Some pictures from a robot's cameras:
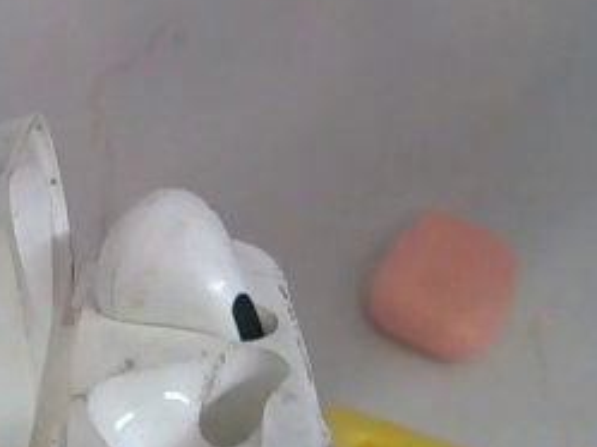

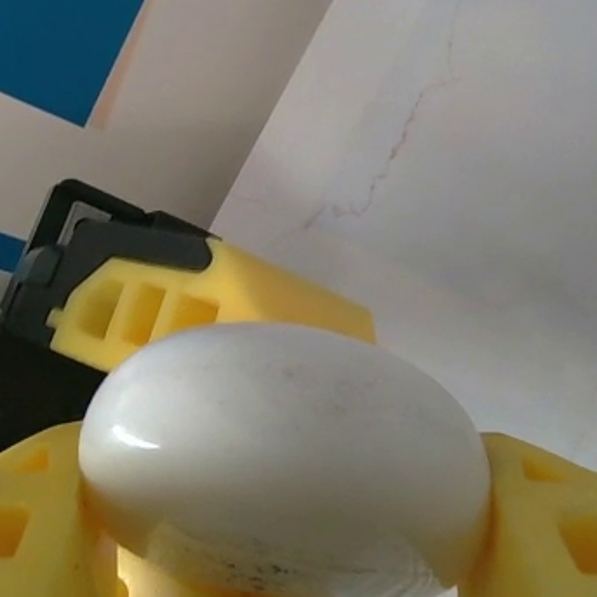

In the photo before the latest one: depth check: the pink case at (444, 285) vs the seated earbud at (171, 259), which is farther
Probably the pink case.
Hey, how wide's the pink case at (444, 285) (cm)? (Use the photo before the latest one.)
4.7 cm wide.
